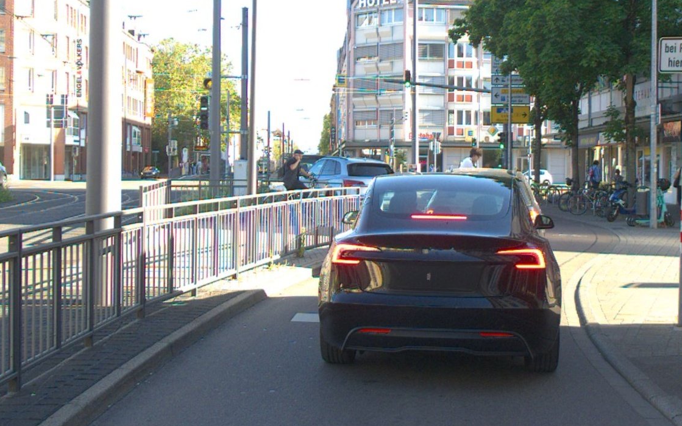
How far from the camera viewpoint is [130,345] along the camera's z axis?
7645 mm

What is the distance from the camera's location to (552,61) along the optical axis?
27.8 meters

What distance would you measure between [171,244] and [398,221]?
330 centimetres

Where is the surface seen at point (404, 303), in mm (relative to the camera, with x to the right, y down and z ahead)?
(449, 606, 6912)

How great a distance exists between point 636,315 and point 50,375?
6.13m

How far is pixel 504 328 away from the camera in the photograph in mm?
6802

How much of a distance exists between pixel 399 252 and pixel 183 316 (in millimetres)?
3015

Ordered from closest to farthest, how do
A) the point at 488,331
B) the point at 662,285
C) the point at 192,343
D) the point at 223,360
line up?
the point at 488,331 → the point at 223,360 → the point at 192,343 → the point at 662,285

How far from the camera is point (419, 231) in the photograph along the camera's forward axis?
6864mm

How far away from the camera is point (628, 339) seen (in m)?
8.73

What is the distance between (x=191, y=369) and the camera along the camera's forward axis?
7.43 meters

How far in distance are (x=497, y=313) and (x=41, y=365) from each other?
9.97 ft

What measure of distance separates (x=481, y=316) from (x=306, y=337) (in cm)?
248

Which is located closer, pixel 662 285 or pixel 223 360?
pixel 223 360

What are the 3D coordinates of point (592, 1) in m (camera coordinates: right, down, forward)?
(7.55, -6.04, 29.07)

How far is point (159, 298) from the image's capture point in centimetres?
924

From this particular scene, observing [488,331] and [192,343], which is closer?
[488,331]

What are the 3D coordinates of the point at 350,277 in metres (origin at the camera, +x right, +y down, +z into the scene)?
(0.07, 0.43, 6.97)

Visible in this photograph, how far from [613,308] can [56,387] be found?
20.8 ft

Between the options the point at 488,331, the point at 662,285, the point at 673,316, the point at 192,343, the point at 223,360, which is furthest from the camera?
the point at 662,285

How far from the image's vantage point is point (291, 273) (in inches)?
495

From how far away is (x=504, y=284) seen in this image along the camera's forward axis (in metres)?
6.81

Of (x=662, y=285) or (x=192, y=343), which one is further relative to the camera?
(x=662, y=285)
